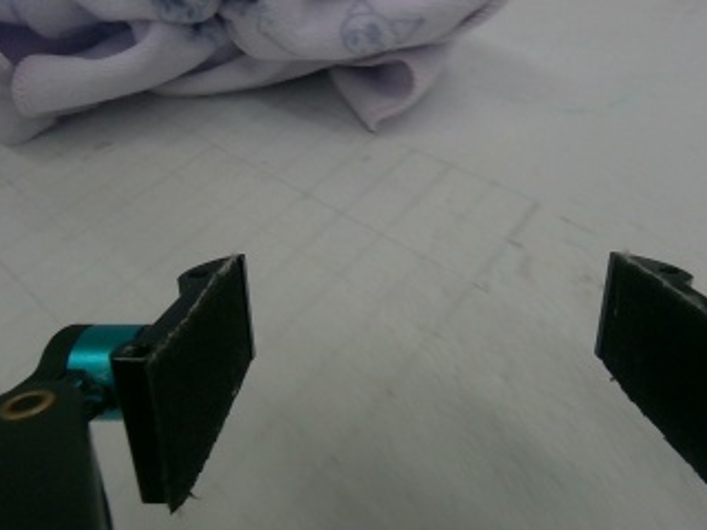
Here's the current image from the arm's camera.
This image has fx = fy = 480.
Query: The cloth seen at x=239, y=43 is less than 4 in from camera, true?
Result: no
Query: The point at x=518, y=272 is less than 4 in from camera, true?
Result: no
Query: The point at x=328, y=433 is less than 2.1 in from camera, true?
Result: no
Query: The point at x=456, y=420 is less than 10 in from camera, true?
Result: yes
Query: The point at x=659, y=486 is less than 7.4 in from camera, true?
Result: yes
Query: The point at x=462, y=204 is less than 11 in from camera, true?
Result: yes
